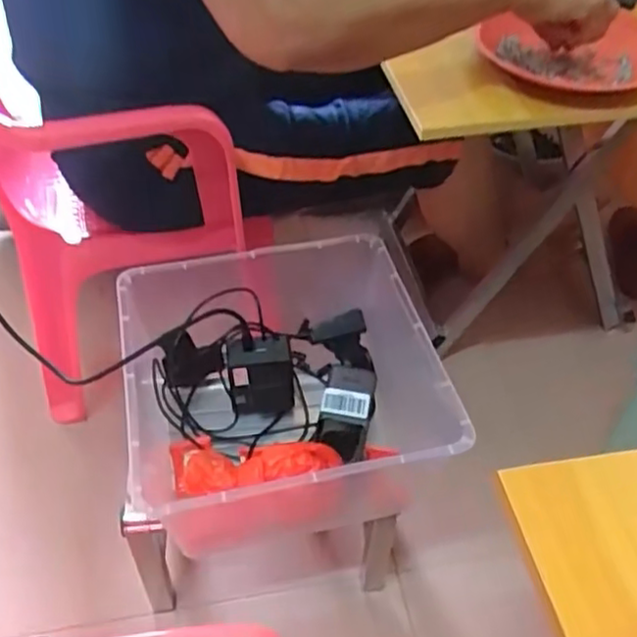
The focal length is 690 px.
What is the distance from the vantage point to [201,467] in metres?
0.671

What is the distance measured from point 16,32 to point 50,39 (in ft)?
0.115

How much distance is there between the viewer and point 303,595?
901 mm

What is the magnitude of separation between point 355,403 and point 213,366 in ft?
0.585

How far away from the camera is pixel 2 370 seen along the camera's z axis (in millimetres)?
1114

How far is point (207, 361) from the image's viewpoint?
812mm

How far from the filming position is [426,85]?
785mm

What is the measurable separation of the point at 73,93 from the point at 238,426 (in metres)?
0.402

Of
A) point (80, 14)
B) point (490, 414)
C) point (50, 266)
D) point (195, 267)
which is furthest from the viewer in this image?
point (490, 414)

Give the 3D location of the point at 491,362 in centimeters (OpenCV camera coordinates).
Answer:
(28.5, 7.2, 114.2)

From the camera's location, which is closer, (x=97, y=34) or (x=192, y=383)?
(x=97, y=34)

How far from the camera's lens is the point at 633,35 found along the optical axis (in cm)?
71.4

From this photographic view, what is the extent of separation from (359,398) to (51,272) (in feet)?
1.404

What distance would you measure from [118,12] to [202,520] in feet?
1.478

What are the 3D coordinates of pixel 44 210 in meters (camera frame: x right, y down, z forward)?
(-0.374, -0.148, 0.942)

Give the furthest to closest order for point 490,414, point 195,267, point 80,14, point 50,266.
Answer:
point 490,414 > point 50,266 > point 195,267 > point 80,14

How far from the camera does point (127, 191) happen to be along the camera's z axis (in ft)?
2.602

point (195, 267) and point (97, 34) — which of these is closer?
point (97, 34)

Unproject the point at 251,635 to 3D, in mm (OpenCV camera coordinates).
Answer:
(-35, 165, 363)

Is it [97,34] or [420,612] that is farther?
[420,612]

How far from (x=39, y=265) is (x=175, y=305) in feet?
0.722

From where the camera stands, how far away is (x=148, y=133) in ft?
2.333

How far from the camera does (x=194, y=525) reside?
0.602m
